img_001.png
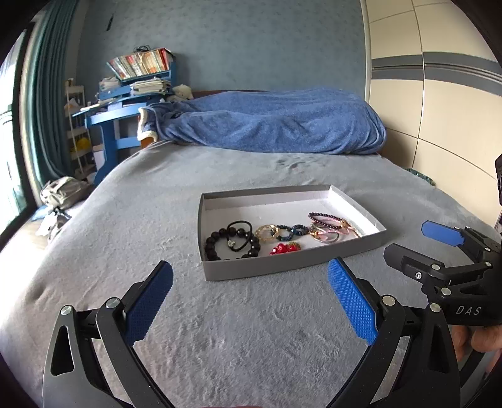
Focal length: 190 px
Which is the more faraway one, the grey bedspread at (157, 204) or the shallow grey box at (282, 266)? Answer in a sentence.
The farther one is the grey bedspread.
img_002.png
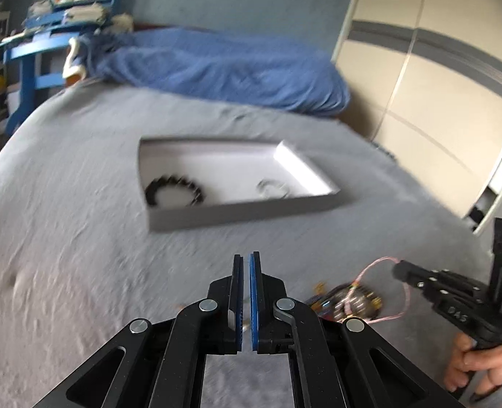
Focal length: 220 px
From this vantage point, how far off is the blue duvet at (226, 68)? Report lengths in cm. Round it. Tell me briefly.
Looks like 86 centimetres.
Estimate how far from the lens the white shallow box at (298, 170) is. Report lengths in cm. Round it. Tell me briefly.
Roughly 43 centimetres from the viewpoint.
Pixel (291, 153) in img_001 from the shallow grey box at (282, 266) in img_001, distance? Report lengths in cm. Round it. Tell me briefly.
Somewhere around 77 centimetres.
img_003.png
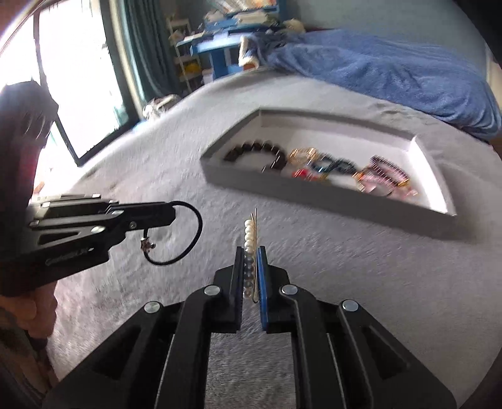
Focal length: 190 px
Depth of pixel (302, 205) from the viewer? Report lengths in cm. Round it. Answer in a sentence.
That's 19 centimetres.
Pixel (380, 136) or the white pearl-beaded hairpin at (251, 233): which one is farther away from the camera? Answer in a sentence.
I'd go with pixel (380, 136).
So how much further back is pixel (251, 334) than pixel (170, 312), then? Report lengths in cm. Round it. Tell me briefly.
4 centimetres behind.
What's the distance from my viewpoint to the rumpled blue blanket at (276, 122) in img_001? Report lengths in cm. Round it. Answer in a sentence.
I'd say 92 centimetres.
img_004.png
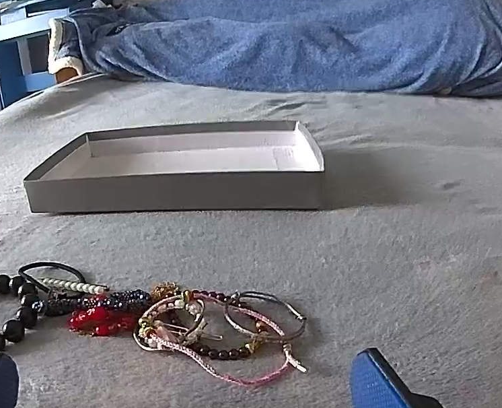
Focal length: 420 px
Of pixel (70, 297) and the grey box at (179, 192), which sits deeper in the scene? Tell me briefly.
the grey box at (179, 192)
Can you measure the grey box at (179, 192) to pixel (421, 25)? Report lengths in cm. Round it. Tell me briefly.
Best guess: 91 centimetres.
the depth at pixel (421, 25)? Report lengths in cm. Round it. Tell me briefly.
96 centimetres, roughly.
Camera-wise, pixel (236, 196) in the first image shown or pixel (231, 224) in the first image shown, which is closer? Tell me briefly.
Pixel (231, 224) in the first image shown, it seems.
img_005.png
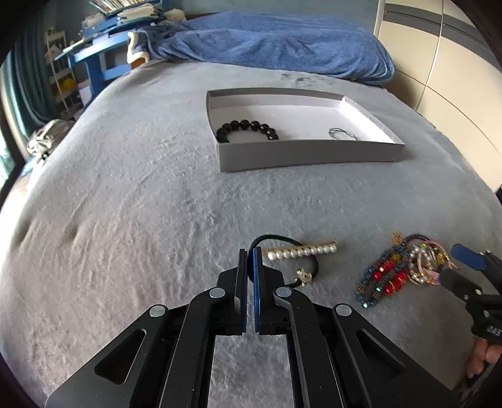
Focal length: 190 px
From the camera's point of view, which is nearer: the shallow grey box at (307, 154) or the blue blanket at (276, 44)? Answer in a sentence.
Pretty sure it's the shallow grey box.
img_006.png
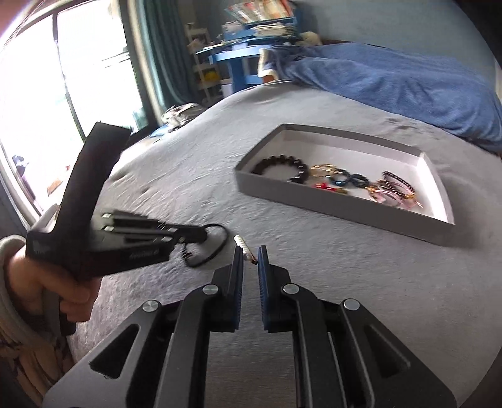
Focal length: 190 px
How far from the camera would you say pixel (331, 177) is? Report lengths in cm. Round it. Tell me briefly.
Around 26 centimetres.
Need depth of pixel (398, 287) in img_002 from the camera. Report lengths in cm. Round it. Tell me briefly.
Somewhere near 25 centimetres.
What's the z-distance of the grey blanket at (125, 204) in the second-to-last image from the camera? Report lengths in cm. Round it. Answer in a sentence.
The camera is 16 centimetres from the grey blanket at (125, 204) in the second-to-last image.
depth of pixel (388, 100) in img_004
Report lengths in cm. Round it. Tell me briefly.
About 86 centimetres from the camera.
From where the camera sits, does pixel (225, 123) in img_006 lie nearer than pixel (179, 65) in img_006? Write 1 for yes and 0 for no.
1
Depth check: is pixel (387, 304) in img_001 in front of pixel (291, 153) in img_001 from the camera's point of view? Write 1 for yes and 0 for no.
1
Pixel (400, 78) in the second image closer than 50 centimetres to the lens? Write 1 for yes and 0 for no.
0
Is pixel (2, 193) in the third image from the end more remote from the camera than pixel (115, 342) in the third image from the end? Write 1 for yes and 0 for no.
1
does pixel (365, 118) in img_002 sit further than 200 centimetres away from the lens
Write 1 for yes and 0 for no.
0
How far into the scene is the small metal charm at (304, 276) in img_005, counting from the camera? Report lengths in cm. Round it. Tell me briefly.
Roughly 13 centimetres.
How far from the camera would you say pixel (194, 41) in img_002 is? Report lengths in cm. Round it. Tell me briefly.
Maybe 91 centimetres.
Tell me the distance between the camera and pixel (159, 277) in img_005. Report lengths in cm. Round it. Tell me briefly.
Maybe 13 centimetres.
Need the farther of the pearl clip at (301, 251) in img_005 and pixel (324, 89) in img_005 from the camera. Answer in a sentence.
The more distant is pixel (324, 89) in img_005.
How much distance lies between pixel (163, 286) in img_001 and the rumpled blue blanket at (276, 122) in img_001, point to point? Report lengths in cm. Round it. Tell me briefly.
approx 97 centimetres
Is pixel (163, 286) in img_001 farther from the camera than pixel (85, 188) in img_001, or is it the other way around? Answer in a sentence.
The farther one is pixel (85, 188) in img_001.
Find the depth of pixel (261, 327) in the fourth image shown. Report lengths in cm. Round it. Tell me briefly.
Maybe 24 centimetres.
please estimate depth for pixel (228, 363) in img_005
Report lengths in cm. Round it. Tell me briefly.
Looks like 9 centimetres.
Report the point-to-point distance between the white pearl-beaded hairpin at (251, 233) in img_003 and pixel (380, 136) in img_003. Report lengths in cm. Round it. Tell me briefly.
Around 28 centimetres, point to point.
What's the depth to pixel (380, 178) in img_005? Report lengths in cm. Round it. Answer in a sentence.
I'd estimate 22 centimetres.
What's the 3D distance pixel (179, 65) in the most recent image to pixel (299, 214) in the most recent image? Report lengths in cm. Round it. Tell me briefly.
Somewhere around 211 centimetres.
